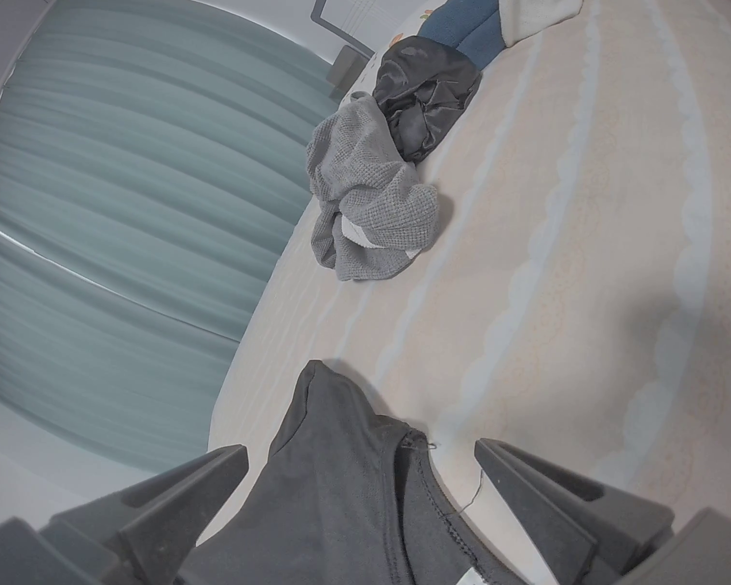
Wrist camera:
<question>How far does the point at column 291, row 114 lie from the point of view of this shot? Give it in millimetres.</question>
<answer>1189</answer>
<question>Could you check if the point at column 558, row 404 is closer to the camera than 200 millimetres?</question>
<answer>Yep</answer>
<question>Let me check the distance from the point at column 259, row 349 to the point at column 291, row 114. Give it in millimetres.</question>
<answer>1276</answer>
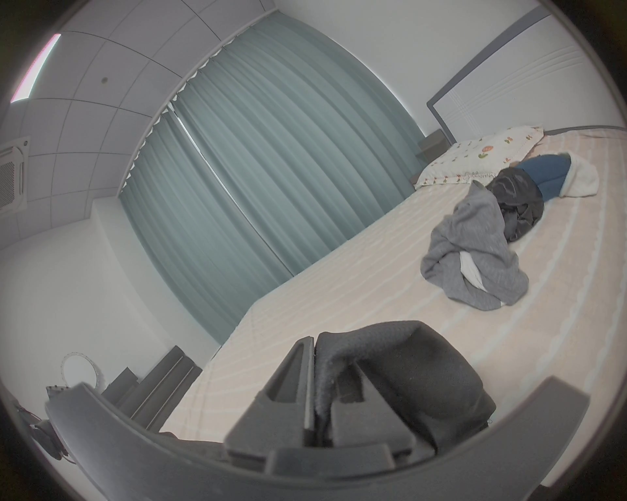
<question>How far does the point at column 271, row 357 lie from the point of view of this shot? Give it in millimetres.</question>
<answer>463</answer>
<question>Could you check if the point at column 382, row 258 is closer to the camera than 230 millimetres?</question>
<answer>Nope</answer>
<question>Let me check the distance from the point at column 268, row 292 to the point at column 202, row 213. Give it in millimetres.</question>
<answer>1049</answer>
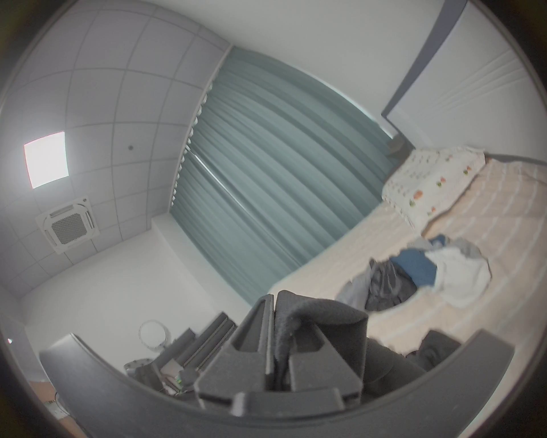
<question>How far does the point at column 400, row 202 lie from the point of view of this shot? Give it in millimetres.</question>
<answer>586</answer>
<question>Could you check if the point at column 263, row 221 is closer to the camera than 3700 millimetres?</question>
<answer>Yep</answer>
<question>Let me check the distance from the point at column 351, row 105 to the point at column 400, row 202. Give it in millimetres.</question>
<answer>1094</answer>
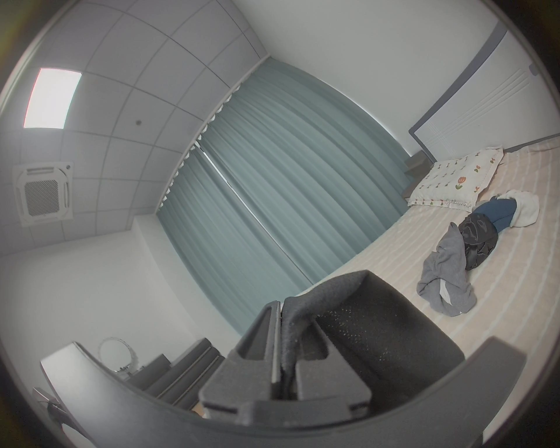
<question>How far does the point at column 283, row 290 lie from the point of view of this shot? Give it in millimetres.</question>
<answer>1757</answer>
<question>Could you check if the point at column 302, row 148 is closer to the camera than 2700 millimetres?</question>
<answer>Yep</answer>
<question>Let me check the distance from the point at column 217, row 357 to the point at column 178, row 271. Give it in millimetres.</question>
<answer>1480</answer>
